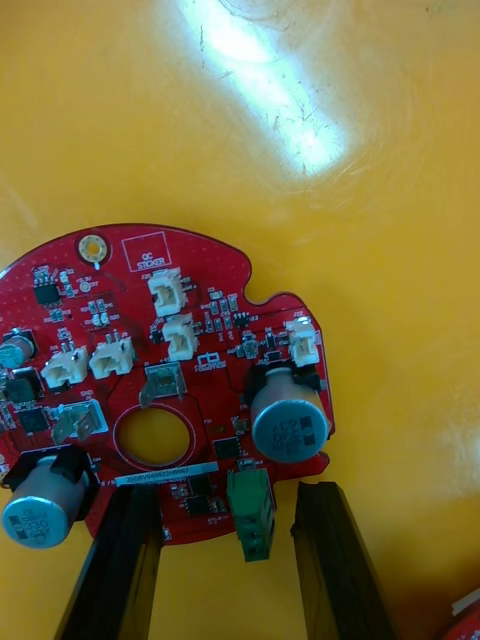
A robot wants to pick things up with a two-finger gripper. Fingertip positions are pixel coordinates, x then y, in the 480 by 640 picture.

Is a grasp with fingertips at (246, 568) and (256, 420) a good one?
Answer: No

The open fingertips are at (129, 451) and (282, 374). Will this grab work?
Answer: No

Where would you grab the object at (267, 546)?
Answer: [[195, 519], [316, 488]]

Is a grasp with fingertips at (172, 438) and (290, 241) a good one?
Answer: No

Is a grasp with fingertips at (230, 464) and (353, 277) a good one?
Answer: Yes

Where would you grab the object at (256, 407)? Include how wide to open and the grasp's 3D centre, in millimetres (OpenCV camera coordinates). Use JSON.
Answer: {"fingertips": [[178, 426], [404, 347]], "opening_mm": 55, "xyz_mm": [13, 18, 90]}

